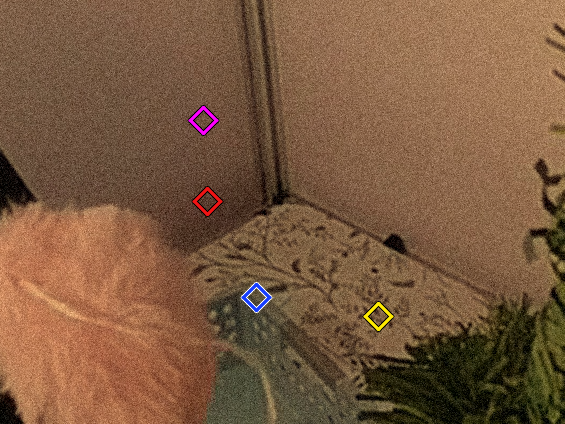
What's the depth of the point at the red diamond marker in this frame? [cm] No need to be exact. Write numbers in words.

Ninety-one centimetres.

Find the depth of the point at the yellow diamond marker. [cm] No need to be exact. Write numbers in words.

Seventy-one centimetres.

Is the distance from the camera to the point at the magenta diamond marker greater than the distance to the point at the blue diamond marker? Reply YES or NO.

YES.

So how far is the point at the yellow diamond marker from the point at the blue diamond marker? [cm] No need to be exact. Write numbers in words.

Fifteen centimetres.

